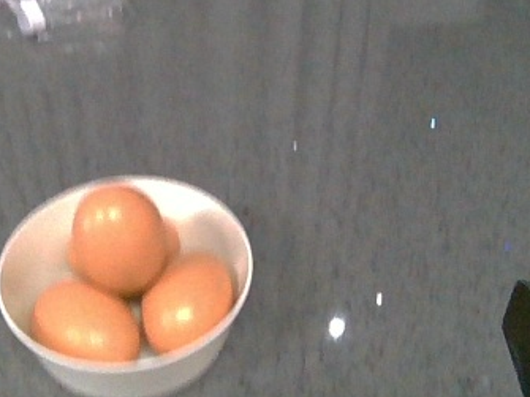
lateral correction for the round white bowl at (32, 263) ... left
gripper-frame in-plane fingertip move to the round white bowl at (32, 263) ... 3.4 inches to the left, 5.3 inches down
